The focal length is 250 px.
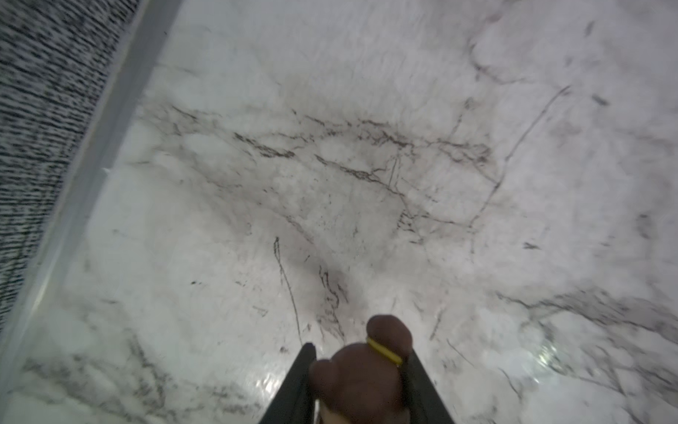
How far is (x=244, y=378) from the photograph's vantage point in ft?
0.42

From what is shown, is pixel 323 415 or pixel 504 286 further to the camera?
pixel 504 286

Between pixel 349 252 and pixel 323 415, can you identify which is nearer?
pixel 323 415

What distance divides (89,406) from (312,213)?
149 mm

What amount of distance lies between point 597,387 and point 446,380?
8.0cm

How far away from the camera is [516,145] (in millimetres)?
118

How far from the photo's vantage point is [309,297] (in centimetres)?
12.6

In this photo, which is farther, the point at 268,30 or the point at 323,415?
the point at 268,30

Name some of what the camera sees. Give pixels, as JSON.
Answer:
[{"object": "yellow band", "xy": [385, 351]}]

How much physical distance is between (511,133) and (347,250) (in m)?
0.10

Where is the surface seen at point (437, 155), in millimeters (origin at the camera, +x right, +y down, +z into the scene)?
(49, -26, 120)

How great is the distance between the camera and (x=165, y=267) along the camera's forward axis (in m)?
0.13

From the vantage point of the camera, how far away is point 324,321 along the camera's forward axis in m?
0.13

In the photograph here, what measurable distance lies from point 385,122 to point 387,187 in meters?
0.03

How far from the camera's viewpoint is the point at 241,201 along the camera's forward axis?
127 mm

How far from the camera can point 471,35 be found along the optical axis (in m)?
0.12

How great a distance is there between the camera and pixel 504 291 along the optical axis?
0.12m

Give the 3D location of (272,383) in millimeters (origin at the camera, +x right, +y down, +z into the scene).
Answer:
(-34, 83, 128)
